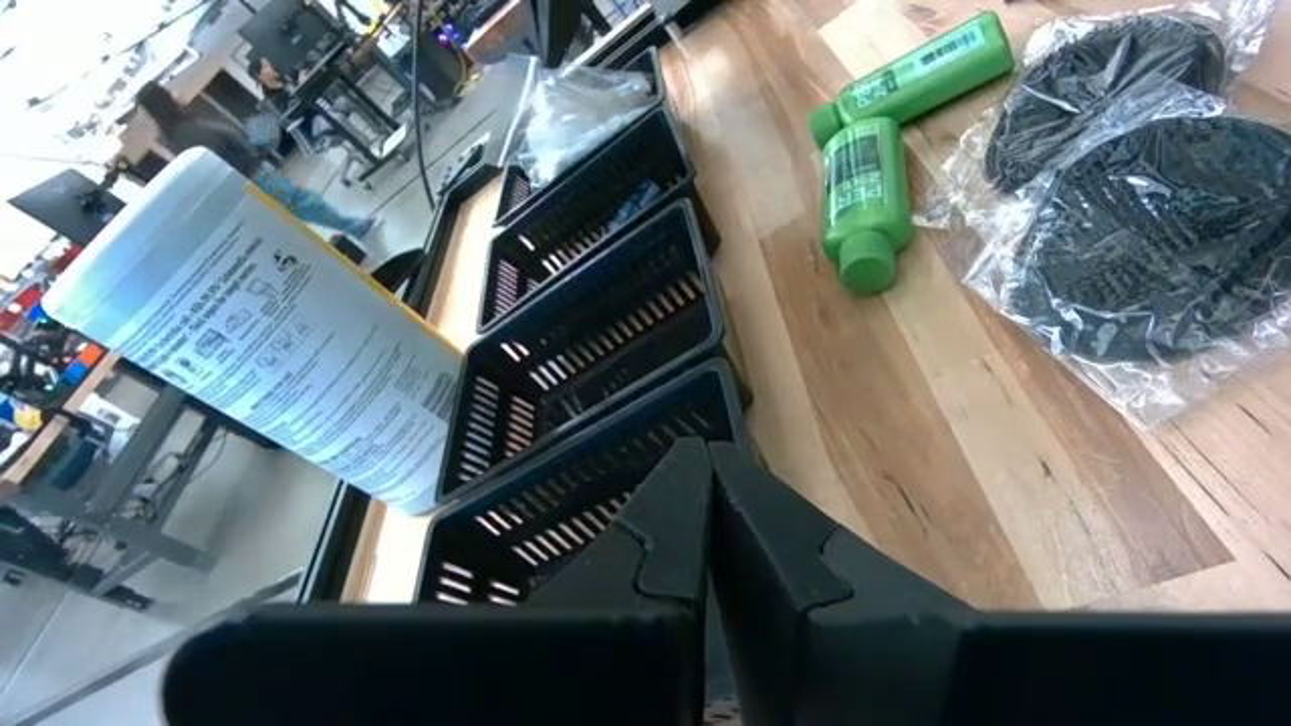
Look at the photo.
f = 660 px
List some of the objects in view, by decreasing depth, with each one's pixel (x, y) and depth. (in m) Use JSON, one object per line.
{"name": "computer monitor", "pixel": [75, 206], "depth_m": 3.282}
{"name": "black plastic basket", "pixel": [517, 196], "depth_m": 0.509}
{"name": "clear plastic bag", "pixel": [569, 111], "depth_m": 0.462}
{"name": "black plastic basket", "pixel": [646, 168], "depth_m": 0.436}
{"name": "black plastic basket", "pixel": [646, 309], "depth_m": 0.371}
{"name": "green bottle", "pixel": [975, 53], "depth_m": 0.303}
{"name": "white wipes canister", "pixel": [204, 281], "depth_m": 0.297}
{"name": "black plastic basket", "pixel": [499, 541], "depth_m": 0.297}
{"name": "green bottle", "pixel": [868, 208], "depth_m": 0.280}
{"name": "black item in plastic bag", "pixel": [1051, 103], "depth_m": 0.270}
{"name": "black item in plastic bag", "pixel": [1164, 240], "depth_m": 0.205}

